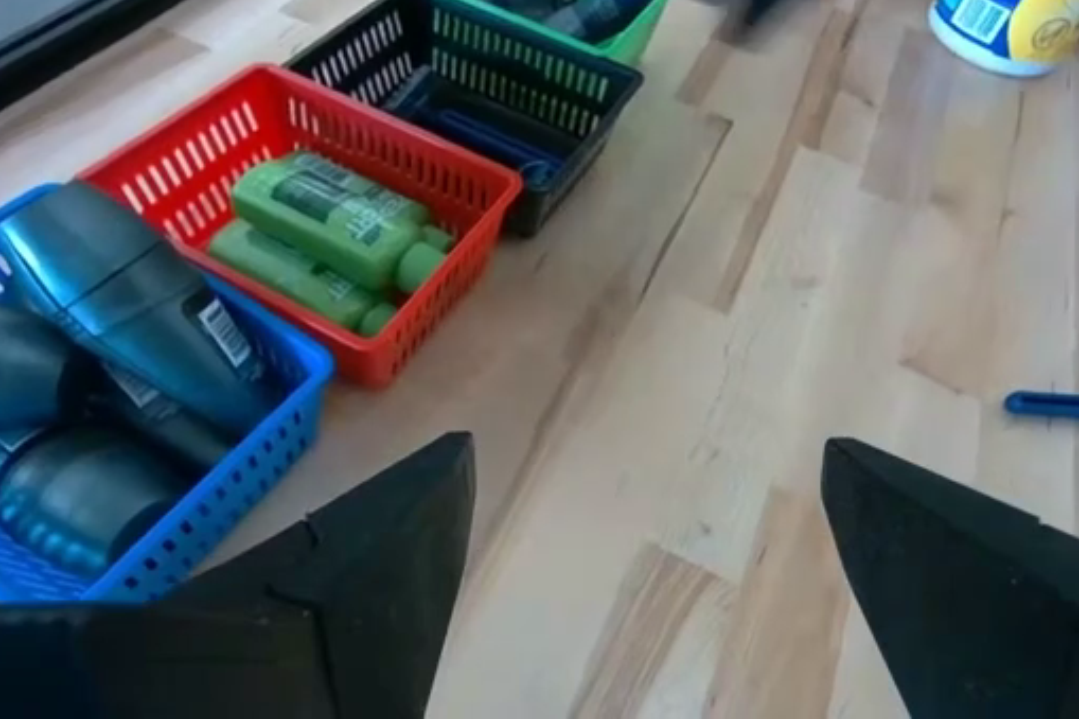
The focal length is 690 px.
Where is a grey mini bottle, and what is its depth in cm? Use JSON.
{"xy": [104, 276], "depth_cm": 22.2}
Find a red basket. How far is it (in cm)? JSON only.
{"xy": [270, 115], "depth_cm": 34.5}
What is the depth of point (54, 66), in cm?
38.3
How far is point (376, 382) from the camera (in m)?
0.294
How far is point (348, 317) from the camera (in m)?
0.298
